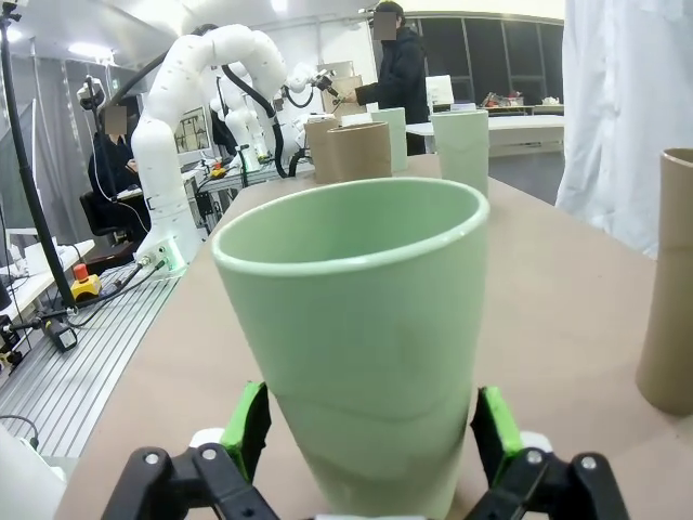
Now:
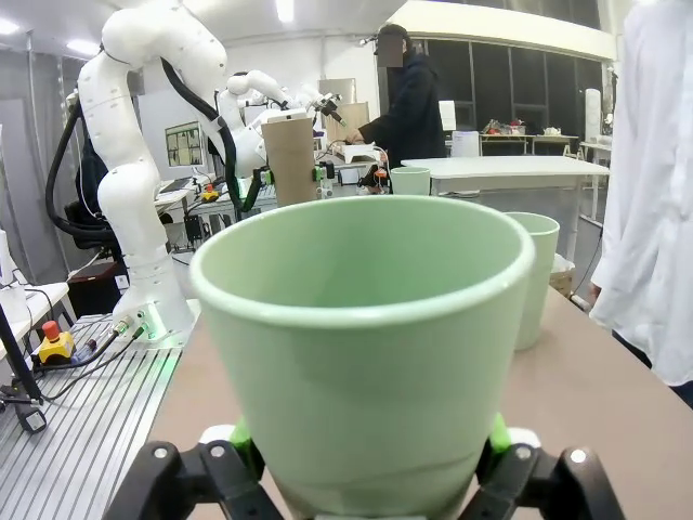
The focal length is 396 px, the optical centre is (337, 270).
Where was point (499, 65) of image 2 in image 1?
[494, 39]
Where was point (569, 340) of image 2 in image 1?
[511, 206]
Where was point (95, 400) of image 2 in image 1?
[121, 320]
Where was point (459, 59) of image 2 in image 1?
[453, 36]
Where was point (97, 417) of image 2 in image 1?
[124, 329]
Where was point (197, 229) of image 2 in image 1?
[208, 205]
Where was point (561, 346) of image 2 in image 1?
[504, 209]
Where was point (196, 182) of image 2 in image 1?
[204, 164]
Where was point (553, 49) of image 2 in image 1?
[547, 20]
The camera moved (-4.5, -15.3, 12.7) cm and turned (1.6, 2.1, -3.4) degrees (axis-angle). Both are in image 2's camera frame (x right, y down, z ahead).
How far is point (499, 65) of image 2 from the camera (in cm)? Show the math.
Same point in image 1: (494, 39)
Lens distortion: too large to triangulate
Depth by eye ≈ 451.0 cm
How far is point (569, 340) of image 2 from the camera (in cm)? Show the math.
Same point in image 1: (511, 206)
Lens distortion: too large to triangulate
Depth by eye ≈ 43.5 cm
